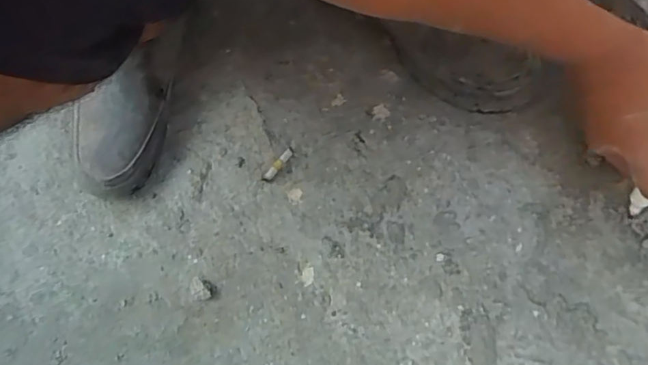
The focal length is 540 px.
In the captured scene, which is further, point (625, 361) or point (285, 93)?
point (285, 93)

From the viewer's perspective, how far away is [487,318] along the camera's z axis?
1.548 feet

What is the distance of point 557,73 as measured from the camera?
52.6cm

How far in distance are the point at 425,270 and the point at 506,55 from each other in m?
0.208

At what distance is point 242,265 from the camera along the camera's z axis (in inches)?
20.63

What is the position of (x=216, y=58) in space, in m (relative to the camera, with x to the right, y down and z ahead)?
(-0.121, -0.139, 0.592)

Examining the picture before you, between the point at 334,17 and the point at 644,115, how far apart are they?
0.326 meters

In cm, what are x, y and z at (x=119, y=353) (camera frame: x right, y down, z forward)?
(-18.8, 15.6, 48.5)

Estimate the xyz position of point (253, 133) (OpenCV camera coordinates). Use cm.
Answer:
(-7.3, -5.1, 55.0)

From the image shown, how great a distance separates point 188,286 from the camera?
516mm

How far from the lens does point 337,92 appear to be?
555 millimetres

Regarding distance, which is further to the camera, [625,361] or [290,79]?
[290,79]

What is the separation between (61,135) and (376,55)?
355 millimetres

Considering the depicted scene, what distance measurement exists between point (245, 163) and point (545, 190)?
0.282m

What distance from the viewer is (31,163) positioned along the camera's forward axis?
0.560 meters

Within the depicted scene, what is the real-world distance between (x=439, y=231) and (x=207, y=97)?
276mm

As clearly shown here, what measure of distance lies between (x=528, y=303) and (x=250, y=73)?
348 mm

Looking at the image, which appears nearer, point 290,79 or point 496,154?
point 496,154

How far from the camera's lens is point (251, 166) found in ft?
1.773

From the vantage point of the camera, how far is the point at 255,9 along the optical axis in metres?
0.616

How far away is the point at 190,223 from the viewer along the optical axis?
540 mm
